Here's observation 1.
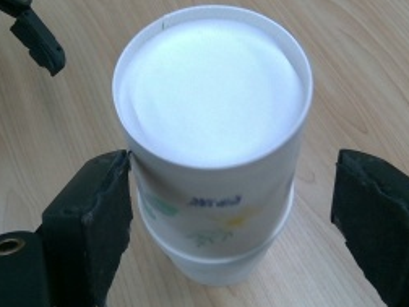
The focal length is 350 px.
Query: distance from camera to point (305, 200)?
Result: Approx. 27.0cm.
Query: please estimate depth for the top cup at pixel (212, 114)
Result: Approx. 11.2cm.
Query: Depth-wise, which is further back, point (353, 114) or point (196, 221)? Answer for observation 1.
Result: Point (353, 114).
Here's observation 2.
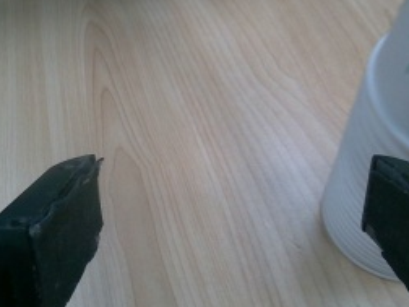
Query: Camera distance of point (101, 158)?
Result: Approx. 23.5cm.
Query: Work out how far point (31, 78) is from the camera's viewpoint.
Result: Approx. 28.8cm.
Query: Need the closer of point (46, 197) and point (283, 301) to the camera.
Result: Point (46, 197).
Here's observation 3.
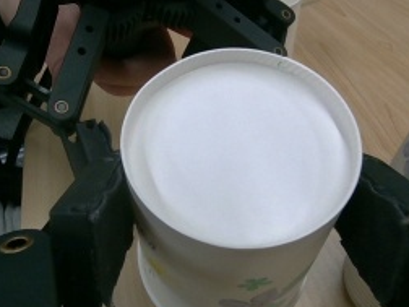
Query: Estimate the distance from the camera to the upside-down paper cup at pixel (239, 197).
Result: Approx. 7.8cm.
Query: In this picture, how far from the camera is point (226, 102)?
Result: Approx. 9.1cm.
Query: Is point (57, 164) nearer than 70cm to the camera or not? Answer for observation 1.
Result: Yes.
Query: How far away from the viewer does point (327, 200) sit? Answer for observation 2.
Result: Approx. 18.5cm.
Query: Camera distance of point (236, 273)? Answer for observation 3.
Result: Approx. 7.5cm.
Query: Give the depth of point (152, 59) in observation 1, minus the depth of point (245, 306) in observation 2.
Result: -5.5cm.
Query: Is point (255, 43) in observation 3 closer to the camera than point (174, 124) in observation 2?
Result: Yes.
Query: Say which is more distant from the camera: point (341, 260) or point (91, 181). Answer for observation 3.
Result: Point (341, 260).
